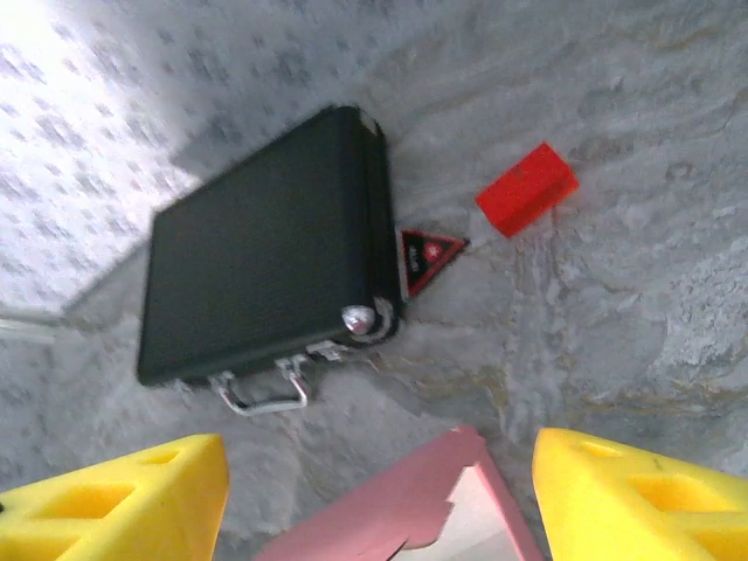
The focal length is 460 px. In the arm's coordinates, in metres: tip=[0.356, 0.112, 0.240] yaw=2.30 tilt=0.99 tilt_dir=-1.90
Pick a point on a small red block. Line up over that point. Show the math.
Small red block: pixel (526, 188)
Going straight down, the gripper lands at: (614, 451)
Offset right in the picture ~ -0.016 m
Offset up in the picture ~ 0.163 m
Picture right, in the arm's axes = (cos(yaw), sin(yaw)) = (cos(2.30), sin(2.30)) = (-0.666, 0.746)
Picture up, in the arm's axes = (-sin(yaw), cos(yaw)) = (-0.746, -0.666)
Move = offset right * picture right + offset up * picture up = -0.016 * (-0.666, 0.746) + 0.163 * (-0.746, -0.666) = (-0.111, -0.120) m
Target = tip + move = (0.356, 0.112) + (-0.111, -0.120) = (0.245, -0.008) m
Length of the move = sqrt((-0.111)**2 + (-0.120)**2) = 0.163 m
Lined up before the move (within 0.02 m)? 0.163 >= 0.02, so no
